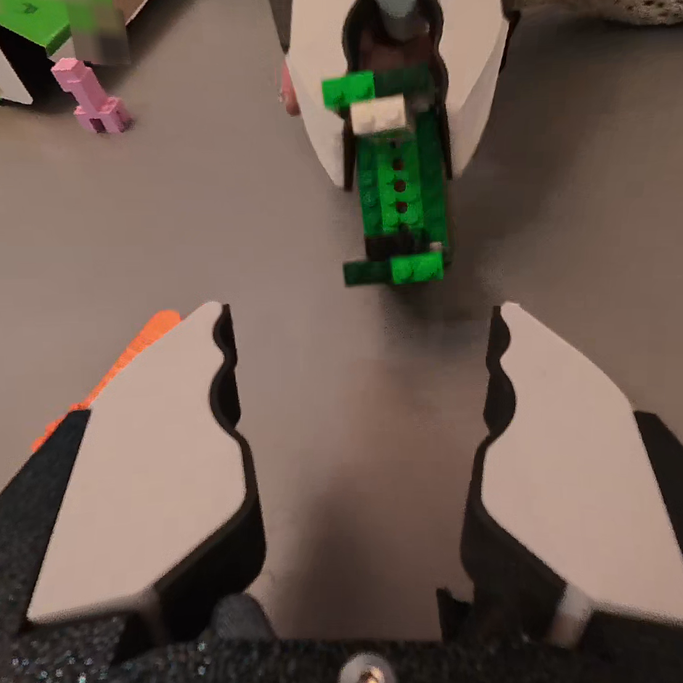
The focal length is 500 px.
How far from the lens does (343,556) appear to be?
0.503ft

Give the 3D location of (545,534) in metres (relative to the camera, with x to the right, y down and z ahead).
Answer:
(0.028, 0.026, 0.067)

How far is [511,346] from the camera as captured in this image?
10.5 cm

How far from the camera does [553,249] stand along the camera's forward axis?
0.21 metres

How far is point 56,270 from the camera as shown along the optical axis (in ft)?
0.81

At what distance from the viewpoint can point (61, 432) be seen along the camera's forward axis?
0.09 metres

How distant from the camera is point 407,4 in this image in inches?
8.36

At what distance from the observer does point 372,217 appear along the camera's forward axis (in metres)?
0.17

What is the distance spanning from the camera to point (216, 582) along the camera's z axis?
7.0 cm

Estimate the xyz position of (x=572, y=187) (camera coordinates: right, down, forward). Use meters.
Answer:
(0.110, -0.073, 0.228)

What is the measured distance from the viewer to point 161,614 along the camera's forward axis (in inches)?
2.51

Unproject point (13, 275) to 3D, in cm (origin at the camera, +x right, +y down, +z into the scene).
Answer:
(-15.9, -3.3, 25.0)

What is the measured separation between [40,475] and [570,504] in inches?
3.15

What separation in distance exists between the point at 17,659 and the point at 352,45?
210 millimetres
